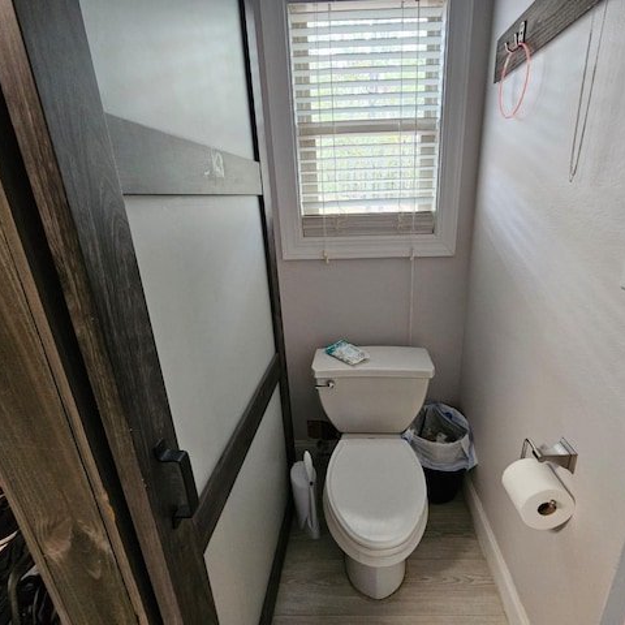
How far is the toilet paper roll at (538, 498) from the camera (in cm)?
89.0
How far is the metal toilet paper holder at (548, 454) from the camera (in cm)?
91.1
